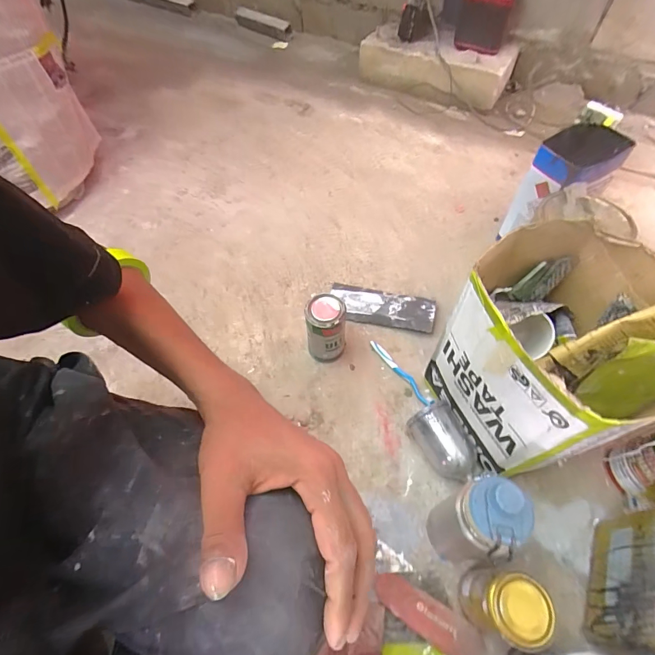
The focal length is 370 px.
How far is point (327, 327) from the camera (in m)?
0.675
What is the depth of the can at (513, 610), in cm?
47.4
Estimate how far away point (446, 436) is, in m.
0.582
